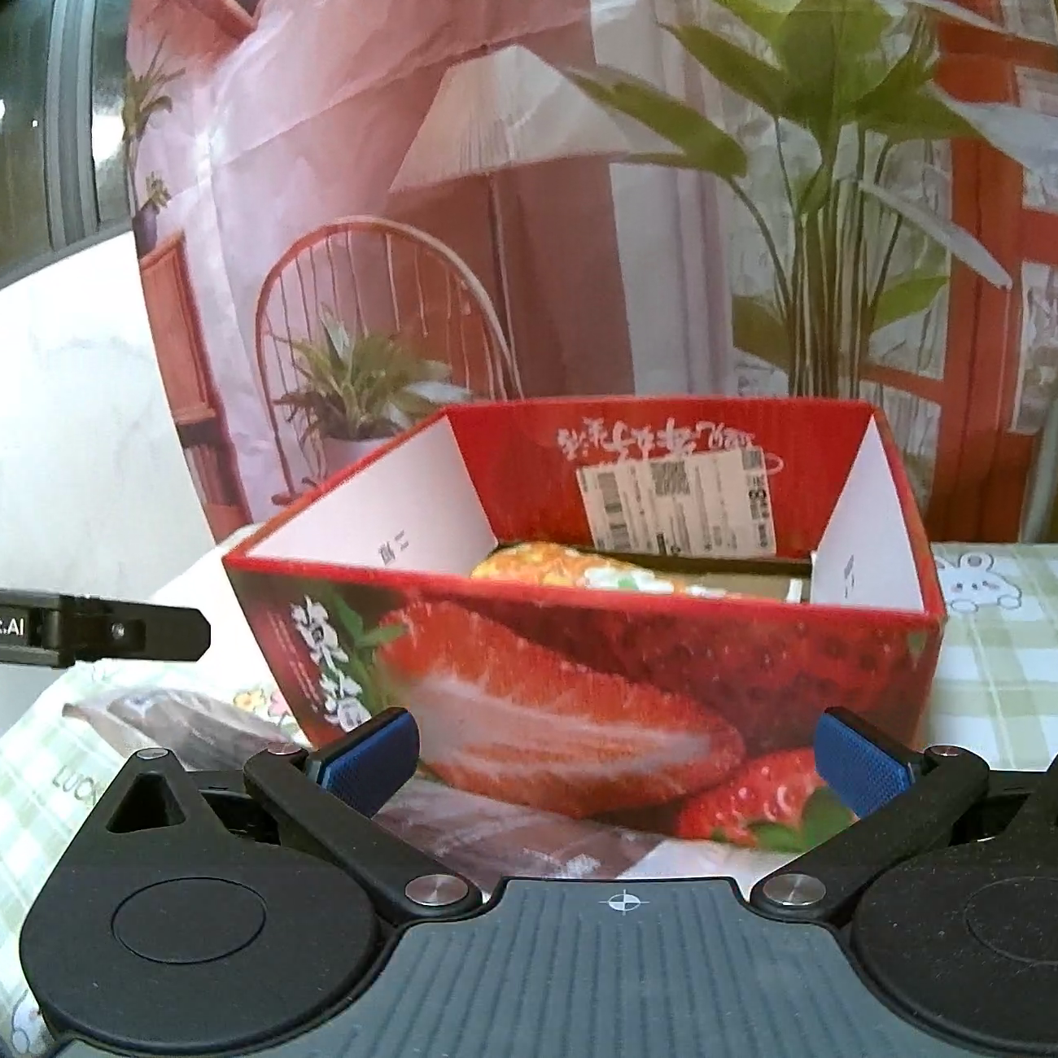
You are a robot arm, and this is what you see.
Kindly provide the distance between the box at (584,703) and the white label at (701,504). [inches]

About 8.7 in

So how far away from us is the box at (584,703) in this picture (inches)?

About 8.6 in

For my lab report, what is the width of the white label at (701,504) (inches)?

About 2.7 in

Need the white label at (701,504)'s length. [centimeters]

About 12.8 cm

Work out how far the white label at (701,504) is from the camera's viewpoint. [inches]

About 16.0 in

